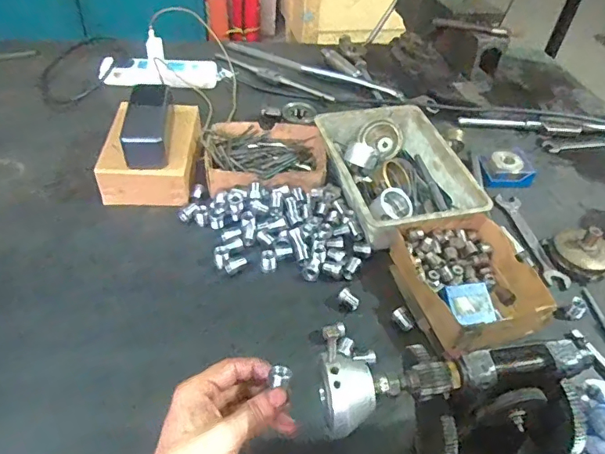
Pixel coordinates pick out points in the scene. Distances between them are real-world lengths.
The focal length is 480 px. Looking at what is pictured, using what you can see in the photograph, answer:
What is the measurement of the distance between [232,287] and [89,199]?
249 millimetres

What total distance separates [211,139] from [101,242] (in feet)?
0.707

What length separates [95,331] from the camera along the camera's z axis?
517 millimetres

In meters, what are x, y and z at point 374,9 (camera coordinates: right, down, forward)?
(0.313, -0.944, 2.093)

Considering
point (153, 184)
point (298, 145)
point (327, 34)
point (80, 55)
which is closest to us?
point (153, 184)

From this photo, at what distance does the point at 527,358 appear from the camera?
1.136 ft

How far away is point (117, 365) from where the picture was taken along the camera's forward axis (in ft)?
1.599

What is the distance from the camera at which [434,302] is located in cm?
53.8

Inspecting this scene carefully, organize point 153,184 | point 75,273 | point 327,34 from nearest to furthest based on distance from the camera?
point 75,273 → point 153,184 → point 327,34

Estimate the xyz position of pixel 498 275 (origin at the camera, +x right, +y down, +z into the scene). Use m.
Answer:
(0.247, 0.061, 0.609)

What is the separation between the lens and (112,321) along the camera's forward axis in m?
0.531

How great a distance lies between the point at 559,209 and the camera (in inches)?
28.86

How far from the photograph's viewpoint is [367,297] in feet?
1.898

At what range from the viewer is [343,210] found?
0.674m

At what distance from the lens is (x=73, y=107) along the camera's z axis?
2.695 ft

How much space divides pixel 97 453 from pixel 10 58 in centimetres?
77.1

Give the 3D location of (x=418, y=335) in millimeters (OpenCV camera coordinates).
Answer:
(132, 123, 549)

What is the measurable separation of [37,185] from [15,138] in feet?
0.385

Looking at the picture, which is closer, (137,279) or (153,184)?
(137,279)

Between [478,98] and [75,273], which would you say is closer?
[75,273]

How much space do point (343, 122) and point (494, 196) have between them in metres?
0.259

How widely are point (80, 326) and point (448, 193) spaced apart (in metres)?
0.501

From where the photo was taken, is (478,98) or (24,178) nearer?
(24,178)
